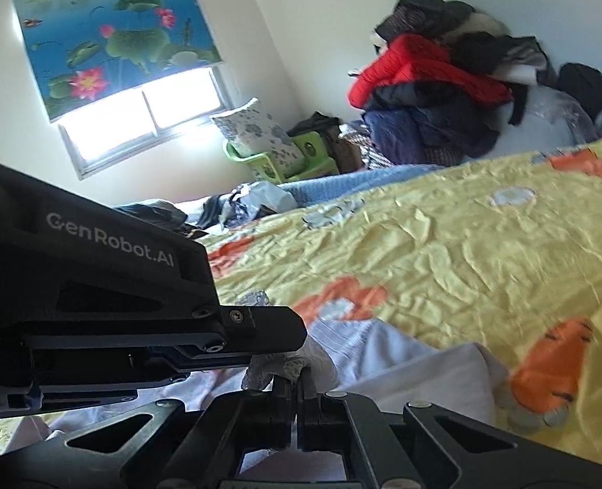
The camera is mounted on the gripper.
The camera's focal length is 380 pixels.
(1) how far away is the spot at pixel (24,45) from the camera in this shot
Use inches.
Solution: 63.1 in
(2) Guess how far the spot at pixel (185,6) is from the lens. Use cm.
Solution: 221.0 cm
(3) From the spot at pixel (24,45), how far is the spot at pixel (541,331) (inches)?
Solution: 100.8 in
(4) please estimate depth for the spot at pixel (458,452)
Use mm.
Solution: 60 mm
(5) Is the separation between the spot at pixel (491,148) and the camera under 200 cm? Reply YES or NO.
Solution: YES
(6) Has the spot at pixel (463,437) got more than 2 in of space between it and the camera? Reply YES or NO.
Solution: YES
